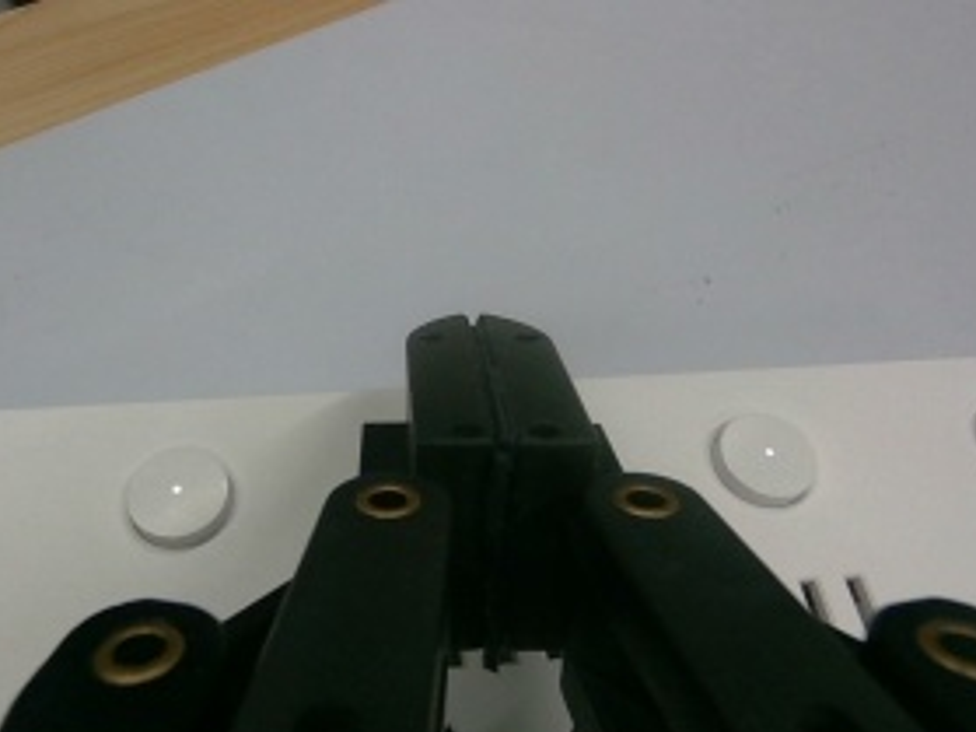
Does the round button at pixel (176, 492) fit in 33 millimeters of space side to side?
Options: No | Yes
Yes
what depth is the round button at pixel (176, 492) at
Options: 35 millimeters | 20 millimeters | 105 millimeters | 60 millimeters
105 millimeters
